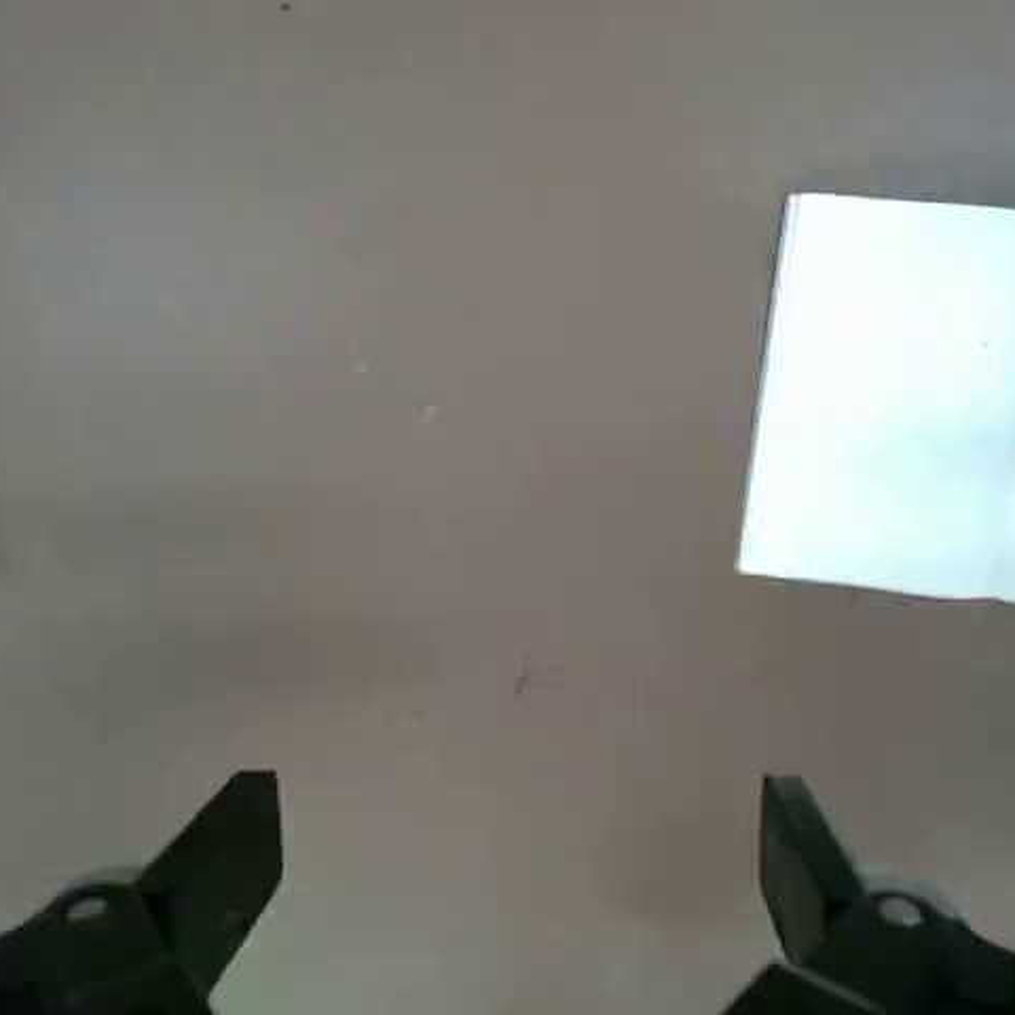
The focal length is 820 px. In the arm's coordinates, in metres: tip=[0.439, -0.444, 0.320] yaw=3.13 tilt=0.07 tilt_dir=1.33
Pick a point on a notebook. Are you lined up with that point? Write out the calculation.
Notebook: pixel (999, 407)
Going straight down, the gripper lands at: (572, 495)
Offset right in the picture ≈ 0.234 m
Offset up in the picture ≈ 0.051 m
Picture right, in the arm's axes = (cos(yaw), sin(yaw)) = (cos(3.13), sin(3.13)) = (-1.000, 0.012)
Picture up, in the arm's axes = (-sin(yaw), cos(yaw)) = (-0.012, -1.000)
Move = offset right · picture right + offset up · picture up = 0.234 · (-1.000, 0.012) + 0.051 · (-0.012, -1.000) = (-0.235, -0.048) m
Target = tip + move = (0.439, -0.444) + (-0.235, -0.048) = (0.204, -0.492) m
Length of the move = √((-0.235)² + (-0.048)²) = 0.240 m
Lined up (within 0.02 m)? 0.240 ≥ 0.02, so no
